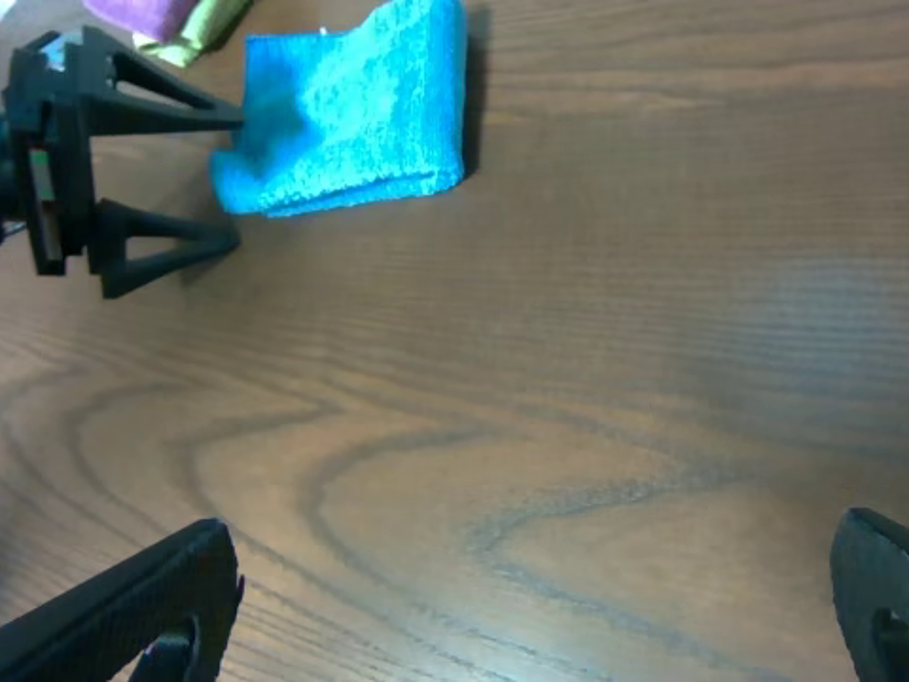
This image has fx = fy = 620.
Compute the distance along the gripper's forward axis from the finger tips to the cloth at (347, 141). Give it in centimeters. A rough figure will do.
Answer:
Approximately 29 centimeters.
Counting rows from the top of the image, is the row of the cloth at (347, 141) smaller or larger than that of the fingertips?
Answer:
The row number is smaller for the cloth at (347, 141).
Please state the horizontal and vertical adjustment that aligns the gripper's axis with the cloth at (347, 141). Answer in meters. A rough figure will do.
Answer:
Move the gripper 0.10 meters left and 0.03 meters up.
